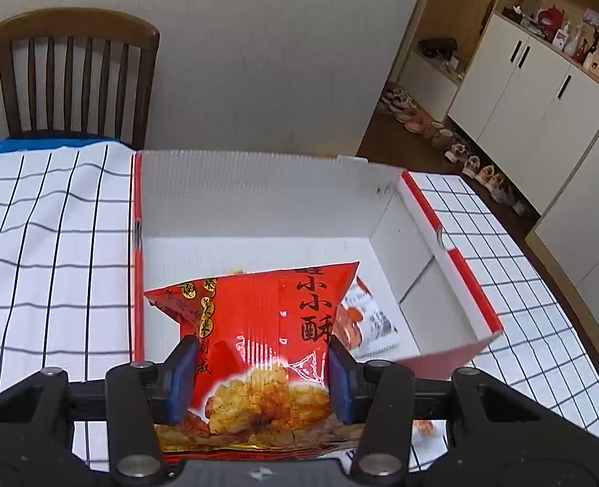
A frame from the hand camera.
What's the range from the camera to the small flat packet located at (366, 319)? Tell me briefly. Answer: About 36.7 cm.
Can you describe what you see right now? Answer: My black gripper is holding a red snack packet in front of an open white box with red edges, on a table with a white checked cloth, with a wooden chair and a row of shoes in the background.
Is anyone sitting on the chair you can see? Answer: No, the chair is empty.
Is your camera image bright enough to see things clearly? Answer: Yes, it's well lit.
